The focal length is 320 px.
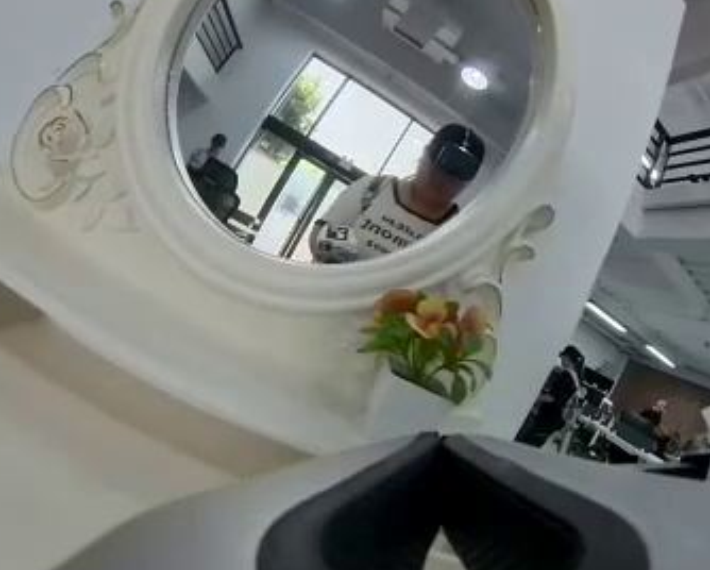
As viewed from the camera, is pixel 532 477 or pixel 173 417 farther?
pixel 173 417

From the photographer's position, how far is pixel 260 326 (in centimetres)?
34.6

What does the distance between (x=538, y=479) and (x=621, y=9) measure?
76.4 cm

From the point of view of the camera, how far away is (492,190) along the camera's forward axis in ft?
1.151

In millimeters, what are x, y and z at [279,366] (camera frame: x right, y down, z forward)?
(-84, 89, 352)

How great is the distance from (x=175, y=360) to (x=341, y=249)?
19.3 centimetres

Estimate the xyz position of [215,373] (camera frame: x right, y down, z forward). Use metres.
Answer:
(-0.122, 0.075, 0.274)

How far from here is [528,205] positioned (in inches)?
13.55

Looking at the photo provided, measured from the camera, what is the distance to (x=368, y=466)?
3.30 inches

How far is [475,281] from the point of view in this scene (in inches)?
13.93

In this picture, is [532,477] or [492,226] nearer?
[532,477]

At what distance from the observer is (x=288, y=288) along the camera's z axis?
1.110ft

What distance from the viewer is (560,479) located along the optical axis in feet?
0.205

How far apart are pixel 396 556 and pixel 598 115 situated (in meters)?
0.582

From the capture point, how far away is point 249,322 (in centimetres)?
34.4

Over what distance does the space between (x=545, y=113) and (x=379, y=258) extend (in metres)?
0.294

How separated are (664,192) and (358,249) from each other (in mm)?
3038

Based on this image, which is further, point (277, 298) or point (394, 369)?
point (277, 298)

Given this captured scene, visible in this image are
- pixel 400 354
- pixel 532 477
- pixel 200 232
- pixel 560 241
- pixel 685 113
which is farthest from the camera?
pixel 685 113

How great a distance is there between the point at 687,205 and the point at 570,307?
8.479ft

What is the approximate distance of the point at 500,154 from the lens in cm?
35.8

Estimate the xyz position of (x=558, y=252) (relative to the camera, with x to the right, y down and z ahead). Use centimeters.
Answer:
(29.2, -4.9, 39.8)

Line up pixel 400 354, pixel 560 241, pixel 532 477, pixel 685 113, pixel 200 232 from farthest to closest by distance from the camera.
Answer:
pixel 685 113, pixel 560 241, pixel 200 232, pixel 400 354, pixel 532 477
